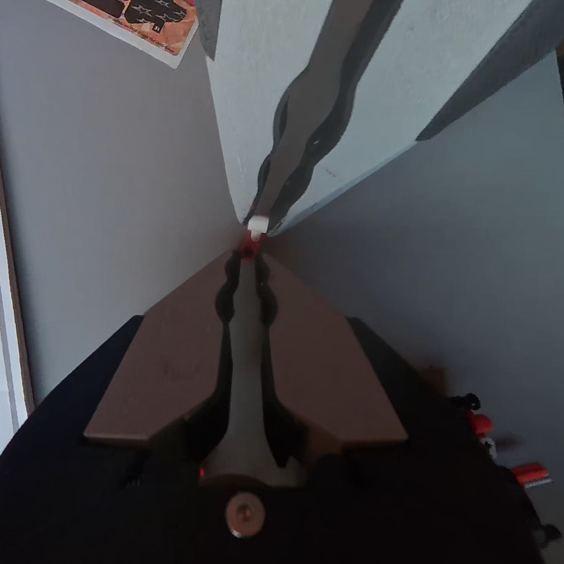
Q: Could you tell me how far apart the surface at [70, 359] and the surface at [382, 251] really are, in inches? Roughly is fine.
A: 6 inches
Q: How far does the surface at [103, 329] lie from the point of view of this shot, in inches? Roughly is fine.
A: 5 inches
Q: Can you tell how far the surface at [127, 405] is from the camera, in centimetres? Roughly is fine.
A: 7 centimetres
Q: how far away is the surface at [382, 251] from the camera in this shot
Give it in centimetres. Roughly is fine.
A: 17 centimetres
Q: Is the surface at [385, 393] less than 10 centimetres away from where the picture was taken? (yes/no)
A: yes
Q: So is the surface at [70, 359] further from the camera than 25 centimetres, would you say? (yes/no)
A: no
